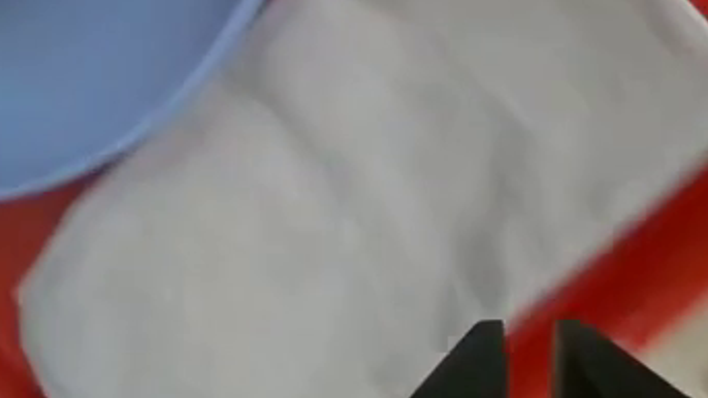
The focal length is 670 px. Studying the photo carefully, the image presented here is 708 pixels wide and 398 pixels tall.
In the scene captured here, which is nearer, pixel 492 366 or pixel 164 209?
pixel 492 366

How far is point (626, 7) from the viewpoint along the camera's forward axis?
0.587ft

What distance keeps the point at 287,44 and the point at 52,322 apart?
12.2 cm

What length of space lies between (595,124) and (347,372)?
11.0 cm

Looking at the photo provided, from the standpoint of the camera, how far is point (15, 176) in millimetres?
217

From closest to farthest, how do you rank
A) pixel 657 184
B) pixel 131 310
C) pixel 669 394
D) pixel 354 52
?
pixel 669 394 → pixel 657 184 → pixel 354 52 → pixel 131 310

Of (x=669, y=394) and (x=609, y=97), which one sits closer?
(x=669, y=394)

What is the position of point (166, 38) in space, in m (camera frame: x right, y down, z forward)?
(-0.054, -0.047, 0.210)

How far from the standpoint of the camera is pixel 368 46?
0.203 metres

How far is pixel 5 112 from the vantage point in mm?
233

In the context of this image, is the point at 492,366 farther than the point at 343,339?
No

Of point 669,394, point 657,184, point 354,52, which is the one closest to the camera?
point 669,394

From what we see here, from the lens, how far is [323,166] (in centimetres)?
21.2

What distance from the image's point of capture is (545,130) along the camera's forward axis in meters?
0.192

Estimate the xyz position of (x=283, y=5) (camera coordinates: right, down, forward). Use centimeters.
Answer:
(-2.0, -5.8, 21.0)

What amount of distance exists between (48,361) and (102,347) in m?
0.021

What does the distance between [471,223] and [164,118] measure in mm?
93

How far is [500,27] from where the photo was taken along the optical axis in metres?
0.193

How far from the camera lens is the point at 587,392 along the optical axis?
0.073 m

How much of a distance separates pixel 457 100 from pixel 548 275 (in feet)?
0.193

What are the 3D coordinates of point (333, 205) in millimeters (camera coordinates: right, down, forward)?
(-5, 2, 214)

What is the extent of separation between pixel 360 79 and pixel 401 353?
86mm

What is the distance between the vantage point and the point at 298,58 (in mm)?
207
